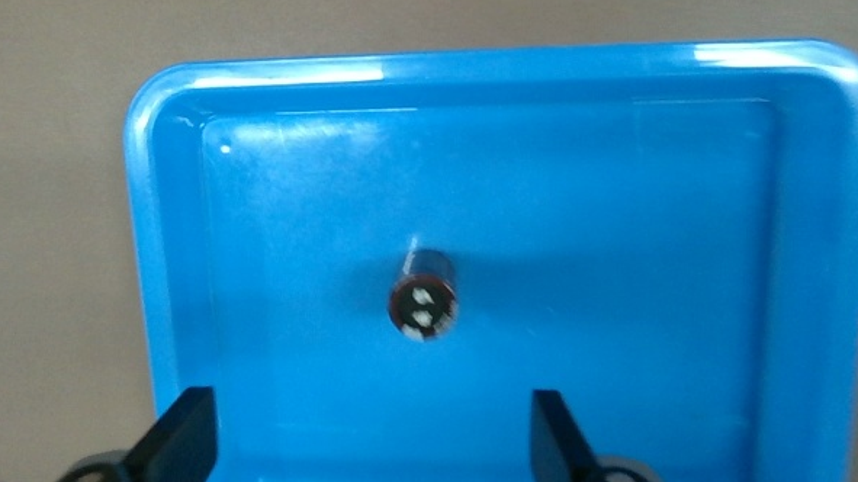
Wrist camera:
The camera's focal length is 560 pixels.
Which way and how far, horizontally and vertically, to line the fingers up with the tray seen at x=150, y=219? Roughly is fine. Write numbers in words.
left: eleven centimetres / up: five centimetres
Quick sanity check: is the capacitor seen at x=423, y=301 closer than 5 centimetres to the end effector tips? (Y/N)
N
Say the depth of the tray seen at x=150, y=219. Roughly is fine. Write numbers in words.
twenty-seven centimetres
